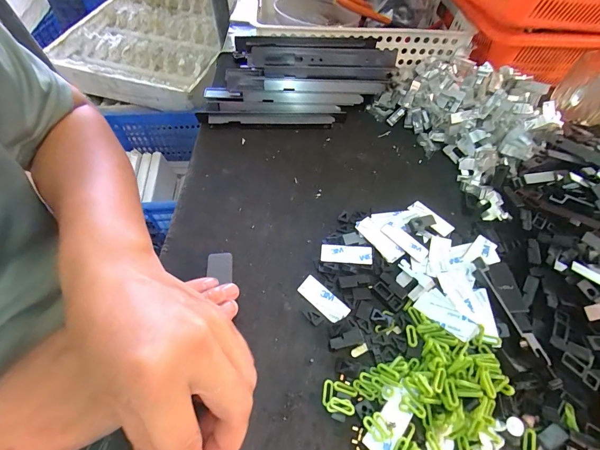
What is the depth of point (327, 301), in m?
0.29
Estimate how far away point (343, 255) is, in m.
0.32
